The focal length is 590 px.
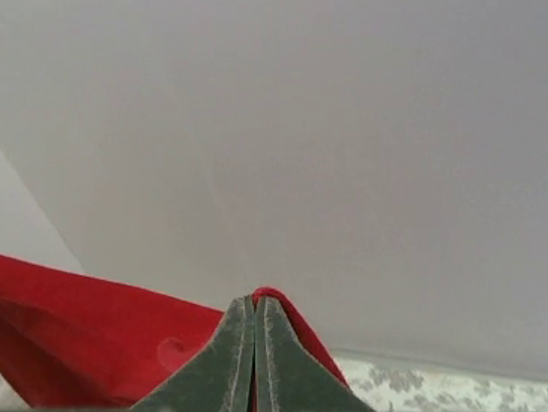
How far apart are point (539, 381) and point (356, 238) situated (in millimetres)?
303

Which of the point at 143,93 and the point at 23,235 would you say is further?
the point at 23,235

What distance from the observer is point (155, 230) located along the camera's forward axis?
3.118 feet

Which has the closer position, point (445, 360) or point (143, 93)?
point (143, 93)

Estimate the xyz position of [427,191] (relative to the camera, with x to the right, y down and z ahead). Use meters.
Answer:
(0.174, -0.016, 0.678)

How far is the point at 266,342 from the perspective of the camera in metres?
0.108

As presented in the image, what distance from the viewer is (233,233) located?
2.864 ft

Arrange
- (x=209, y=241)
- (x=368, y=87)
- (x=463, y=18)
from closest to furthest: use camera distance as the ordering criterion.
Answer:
(x=463, y=18)
(x=368, y=87)
(x=209, y=241)

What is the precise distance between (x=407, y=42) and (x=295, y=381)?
0.538 meters

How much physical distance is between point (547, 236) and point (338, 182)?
0.242 m

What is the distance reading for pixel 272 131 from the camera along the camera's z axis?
28.30 inches

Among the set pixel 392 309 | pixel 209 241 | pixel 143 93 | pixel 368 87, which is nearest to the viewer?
pixel 368 87

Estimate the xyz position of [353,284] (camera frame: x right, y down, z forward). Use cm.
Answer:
(11.2, 11.2, 83.1)

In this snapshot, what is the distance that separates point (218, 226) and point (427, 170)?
337 mm

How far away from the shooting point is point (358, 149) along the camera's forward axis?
0.682 metres

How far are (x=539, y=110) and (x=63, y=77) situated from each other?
1.963 ft

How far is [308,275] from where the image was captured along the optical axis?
2.823 ft

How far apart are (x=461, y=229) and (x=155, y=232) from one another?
488 mm

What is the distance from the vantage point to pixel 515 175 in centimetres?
61.9

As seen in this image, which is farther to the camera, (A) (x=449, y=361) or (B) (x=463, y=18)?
(A) (x=449, y=361)

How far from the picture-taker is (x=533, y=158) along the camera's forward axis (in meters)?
0.598

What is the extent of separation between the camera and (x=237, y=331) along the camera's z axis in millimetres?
114

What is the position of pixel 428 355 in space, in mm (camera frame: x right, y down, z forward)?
(226, 218, 855)
